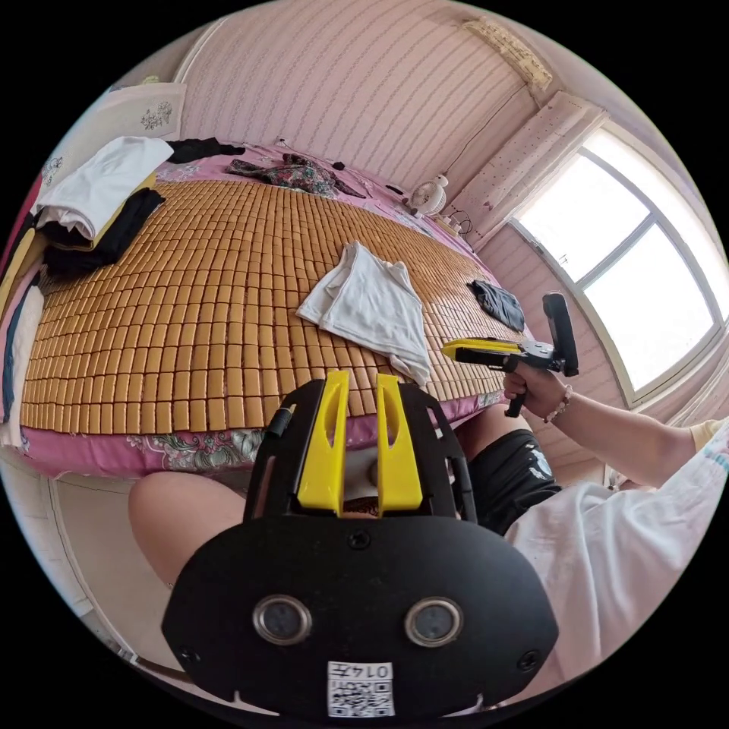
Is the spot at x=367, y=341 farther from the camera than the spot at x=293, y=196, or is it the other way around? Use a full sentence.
For the spot at x=367, y=341 versus the spot at x=293, y=196, the deeper object is the spot at x=293, y=196.

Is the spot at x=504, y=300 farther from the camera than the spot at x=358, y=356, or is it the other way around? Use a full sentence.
For the spot at x=504, y=300 versus the spot at x=358, y=356, the deeper object is the spot at x=504, y=300.

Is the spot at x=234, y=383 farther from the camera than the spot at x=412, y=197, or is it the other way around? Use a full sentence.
For the spot at x=234, y=383 versus the spot at x=412, y=197, the deeper object is the spot at x=412, y=197.

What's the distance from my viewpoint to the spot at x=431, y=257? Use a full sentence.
Relative to the camera, the spot at x=431, y=257 sits at a depth of 90.4 cm.

